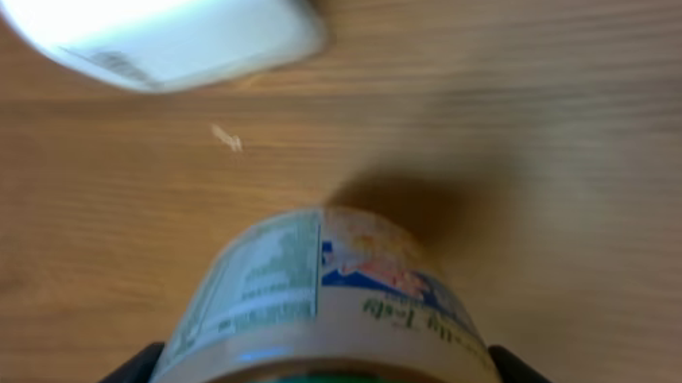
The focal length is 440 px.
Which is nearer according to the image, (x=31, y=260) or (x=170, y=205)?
(x=170, y=205)

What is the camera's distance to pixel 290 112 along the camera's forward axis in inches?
6.85

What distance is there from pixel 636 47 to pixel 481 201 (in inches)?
2.63

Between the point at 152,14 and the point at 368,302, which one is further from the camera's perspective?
the point at 152,14

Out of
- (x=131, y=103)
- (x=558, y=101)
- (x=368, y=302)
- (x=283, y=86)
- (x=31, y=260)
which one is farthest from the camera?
(x=31, y=260)

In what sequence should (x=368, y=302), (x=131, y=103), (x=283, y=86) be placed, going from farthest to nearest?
(x=131, y=103) > (x=283, y=86) > (x=368, y=302)

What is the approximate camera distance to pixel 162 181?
193 mm

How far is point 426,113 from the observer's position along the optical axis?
0.158 meters

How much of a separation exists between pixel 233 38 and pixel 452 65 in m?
0.076

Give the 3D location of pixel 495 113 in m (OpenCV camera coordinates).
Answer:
(0.053, -0.026, 0.152)

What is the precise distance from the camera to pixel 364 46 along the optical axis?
0.165 meters

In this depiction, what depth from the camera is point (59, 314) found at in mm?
214

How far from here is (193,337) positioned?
7.4 cm

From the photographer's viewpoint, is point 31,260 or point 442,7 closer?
point 442,7

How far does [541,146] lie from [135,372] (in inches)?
5.29

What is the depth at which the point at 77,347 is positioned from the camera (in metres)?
0.211

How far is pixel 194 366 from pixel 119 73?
0.129 meters

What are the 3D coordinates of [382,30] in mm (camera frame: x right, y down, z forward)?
(15, -59, 162)

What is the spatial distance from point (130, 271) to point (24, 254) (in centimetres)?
6.8

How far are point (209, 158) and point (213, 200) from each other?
1.8 cm

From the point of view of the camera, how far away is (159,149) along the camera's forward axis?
193 millimetres

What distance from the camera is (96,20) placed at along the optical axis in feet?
0.419

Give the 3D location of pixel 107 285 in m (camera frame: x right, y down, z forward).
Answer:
(-0.112, 0.045, 0.204)
